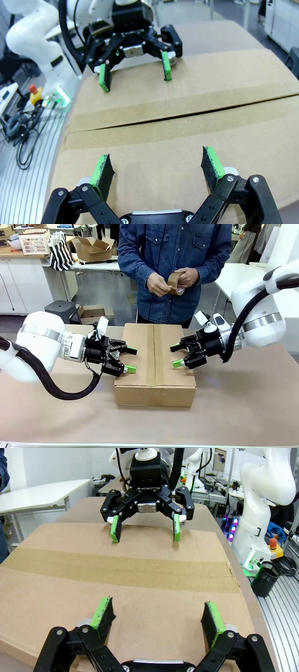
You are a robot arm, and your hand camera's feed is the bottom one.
How far into the scene is the tape strip located at (131,571), counting from the camera? Roughly is fine.
Answer: The distance between the camera and the tape strip located at (131,571) comes out to 19 cm.
Along the viewing direction, how far away is the spot at pixel (18,570)? Roughly is fine.
Answer: The range from the camera to the spot at pixel (18,570) is 18 cm.
Please tell me the depth of the spot at pixel (71,640) as seen from the camera. Roughly is fine.
Answer: From the look of it, the spot at pixel (71,640) is 9 cm from the camera.
